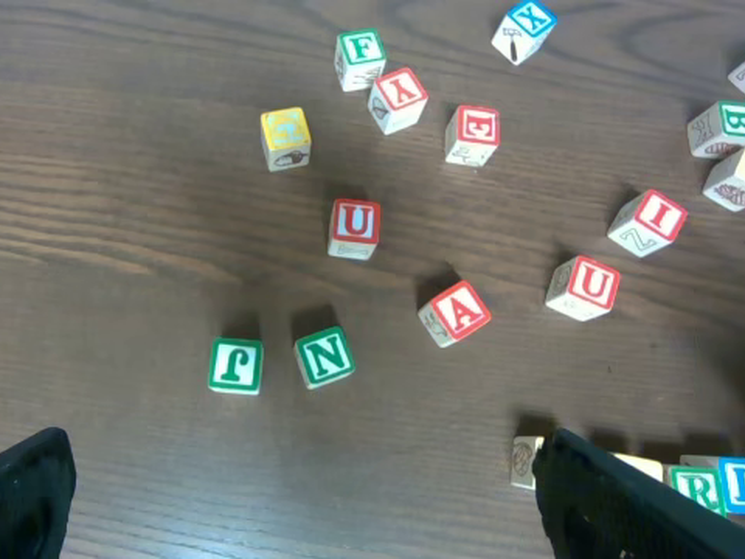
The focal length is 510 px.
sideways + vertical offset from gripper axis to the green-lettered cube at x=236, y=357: Left: 3.7 cm and down: 10.2 cm
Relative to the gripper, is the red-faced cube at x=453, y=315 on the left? No
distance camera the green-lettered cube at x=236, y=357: 30.2 cm
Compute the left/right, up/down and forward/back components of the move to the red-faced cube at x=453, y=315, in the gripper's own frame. Right: 9.7 cm, down: 8.7 cm and forward: 20.3 cm
